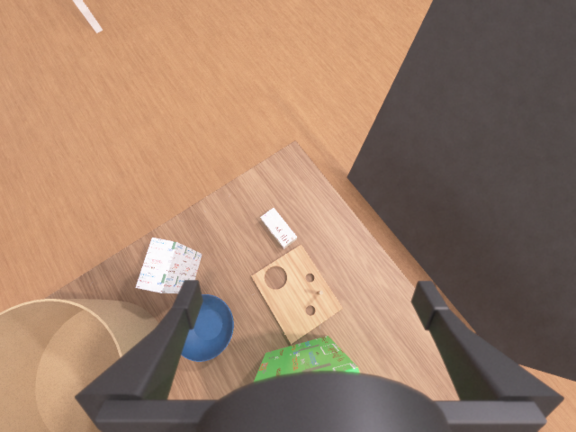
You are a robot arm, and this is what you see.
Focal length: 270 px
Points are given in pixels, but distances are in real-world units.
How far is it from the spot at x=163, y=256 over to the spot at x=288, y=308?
Approximately 24 cm
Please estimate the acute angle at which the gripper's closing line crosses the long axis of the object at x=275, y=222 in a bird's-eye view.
Approximately 52°
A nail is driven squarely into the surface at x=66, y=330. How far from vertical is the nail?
Approximately 1°
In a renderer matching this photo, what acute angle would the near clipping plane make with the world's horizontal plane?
Approximately 16°
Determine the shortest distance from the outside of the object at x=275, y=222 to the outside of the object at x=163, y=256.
Approximately 14 cm
